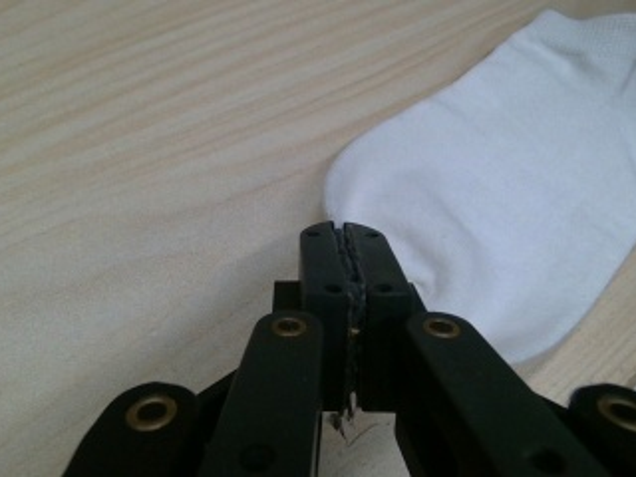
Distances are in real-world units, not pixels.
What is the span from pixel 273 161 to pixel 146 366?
69 millimetres

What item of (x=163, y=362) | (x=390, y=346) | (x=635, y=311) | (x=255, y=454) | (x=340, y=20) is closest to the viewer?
(x=255, y=454)

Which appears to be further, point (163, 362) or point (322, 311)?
point (163, 362)

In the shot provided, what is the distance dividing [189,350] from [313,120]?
0.273 feet

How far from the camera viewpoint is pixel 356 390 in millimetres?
81

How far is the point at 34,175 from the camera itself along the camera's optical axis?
0.389ft

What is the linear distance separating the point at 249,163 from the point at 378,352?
7.7 centimetres

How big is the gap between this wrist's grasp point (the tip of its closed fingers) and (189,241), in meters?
0.04

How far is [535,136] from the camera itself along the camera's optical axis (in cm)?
15.7

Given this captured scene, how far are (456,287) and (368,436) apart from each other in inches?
1.68

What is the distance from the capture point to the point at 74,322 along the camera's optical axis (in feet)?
0.34

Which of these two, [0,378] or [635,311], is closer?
[0,378]

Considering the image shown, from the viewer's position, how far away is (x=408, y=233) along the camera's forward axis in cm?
11.7

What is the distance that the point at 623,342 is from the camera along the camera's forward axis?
13.0cm

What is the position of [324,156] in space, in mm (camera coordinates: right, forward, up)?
(2, 138, 26)

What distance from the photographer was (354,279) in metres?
0.09

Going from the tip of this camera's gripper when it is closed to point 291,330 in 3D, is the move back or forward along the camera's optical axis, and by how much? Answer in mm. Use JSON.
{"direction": "back", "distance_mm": 43}

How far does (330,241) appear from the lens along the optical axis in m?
0.10

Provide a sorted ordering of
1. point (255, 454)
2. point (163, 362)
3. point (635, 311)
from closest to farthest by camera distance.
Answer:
point (255, 454), point (163, 362), point (635, 311)

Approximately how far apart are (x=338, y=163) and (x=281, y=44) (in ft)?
0.20

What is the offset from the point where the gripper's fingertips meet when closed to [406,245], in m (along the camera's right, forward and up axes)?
(0.018, 0.001, 0.006)

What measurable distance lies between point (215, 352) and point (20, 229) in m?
0.06

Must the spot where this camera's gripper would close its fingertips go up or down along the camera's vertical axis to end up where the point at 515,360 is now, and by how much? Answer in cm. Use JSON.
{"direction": "down", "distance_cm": 2.4}

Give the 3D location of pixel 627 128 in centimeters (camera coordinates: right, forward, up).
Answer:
(11.7, 16.7, 4.2)

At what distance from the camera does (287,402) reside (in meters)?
0.06

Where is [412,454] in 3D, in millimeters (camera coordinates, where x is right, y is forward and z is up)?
(16, 72, -36)

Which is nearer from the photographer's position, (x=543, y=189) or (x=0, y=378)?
(x=0, y=378)
